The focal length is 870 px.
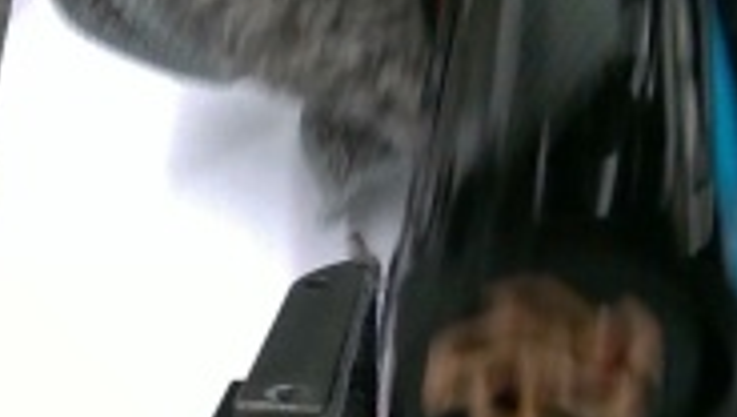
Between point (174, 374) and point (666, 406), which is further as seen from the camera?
point (174, 374)

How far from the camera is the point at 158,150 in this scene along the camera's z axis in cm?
23.9

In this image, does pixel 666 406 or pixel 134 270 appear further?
pixel 134 270

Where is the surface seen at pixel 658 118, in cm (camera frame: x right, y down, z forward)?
(2.5, -0.8, 7.2)

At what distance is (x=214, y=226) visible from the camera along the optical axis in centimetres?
22.5

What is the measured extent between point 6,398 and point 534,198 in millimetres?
164

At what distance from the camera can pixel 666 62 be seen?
0.239ft

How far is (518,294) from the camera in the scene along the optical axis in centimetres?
7.2

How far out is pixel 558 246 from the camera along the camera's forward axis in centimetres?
7.2

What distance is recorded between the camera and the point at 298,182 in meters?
0.232

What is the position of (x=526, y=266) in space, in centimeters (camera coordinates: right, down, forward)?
(1.3, 0.5, 7.2)

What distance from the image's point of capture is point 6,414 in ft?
0.646

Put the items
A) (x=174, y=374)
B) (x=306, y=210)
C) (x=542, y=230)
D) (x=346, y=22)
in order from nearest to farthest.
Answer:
(x=542, y=230)
(x=346, y=22)
(x=174, y=374)
(x=306, y=210)

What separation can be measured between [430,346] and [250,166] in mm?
168

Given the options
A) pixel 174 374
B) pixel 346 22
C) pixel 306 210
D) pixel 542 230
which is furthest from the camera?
pixel 306 210

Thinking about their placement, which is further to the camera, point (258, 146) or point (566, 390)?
point (258, 146)

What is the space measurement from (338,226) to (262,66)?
2.97 inches

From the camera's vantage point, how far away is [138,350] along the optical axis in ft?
0.673

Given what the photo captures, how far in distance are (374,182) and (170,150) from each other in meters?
0.056

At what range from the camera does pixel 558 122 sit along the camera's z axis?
0.072 meters

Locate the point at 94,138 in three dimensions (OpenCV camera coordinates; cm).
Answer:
(-7.3, -1.8, 24.2)

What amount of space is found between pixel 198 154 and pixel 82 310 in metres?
0.052
